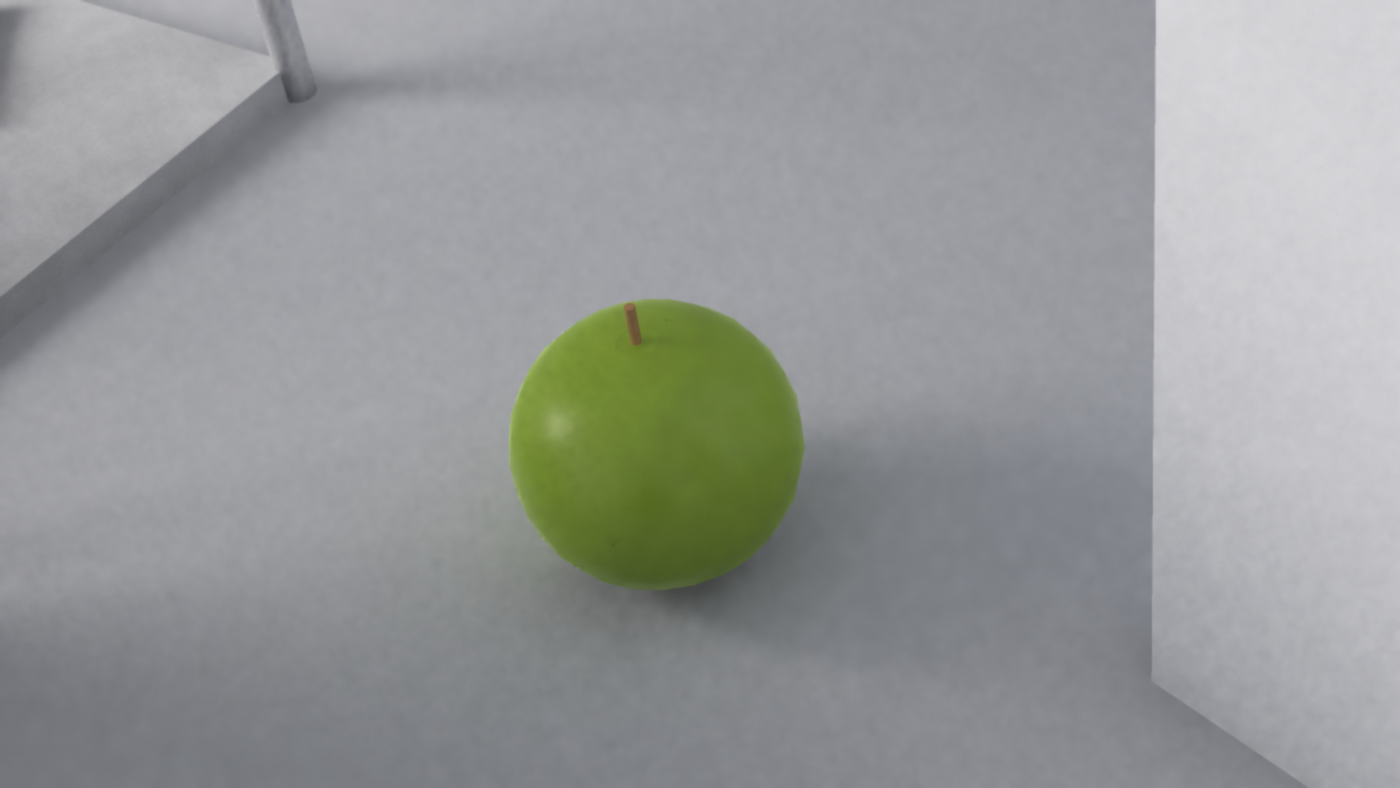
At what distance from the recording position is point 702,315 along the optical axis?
0.503 m

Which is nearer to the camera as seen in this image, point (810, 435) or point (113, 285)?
point (810, 435)

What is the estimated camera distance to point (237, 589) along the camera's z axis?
54.0 centimetres

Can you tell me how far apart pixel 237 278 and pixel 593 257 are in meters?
0.102

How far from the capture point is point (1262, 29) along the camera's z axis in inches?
13.92

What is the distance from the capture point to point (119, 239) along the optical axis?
0.653 metres

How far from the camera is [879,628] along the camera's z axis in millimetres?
504

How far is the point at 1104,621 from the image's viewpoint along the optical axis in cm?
49.7

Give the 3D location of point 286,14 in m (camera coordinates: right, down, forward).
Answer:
(-0.125, -0.114, 0.676)

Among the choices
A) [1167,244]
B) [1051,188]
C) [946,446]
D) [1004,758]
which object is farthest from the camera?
[1051,188]

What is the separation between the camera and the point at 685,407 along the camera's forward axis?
482mm

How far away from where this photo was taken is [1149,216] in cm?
60.0

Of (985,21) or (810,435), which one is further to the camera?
(985,21)

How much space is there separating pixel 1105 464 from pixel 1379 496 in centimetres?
14.4

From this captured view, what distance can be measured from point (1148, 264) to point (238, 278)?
252mm

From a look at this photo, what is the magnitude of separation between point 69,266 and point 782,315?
20.8 cm

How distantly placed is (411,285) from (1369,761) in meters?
0.297

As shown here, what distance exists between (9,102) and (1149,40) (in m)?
0.349

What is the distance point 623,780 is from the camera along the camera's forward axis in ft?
1.580

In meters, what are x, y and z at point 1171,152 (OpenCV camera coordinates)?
(0.081, -0.042, 0.386)

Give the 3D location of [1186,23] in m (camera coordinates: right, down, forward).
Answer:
(0.079, -0.061, 0.366)

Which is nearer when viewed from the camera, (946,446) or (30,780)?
(30,780)

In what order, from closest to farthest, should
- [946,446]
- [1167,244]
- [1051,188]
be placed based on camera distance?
1. [1167,244]
2. [946,446]
3. [1051,188]
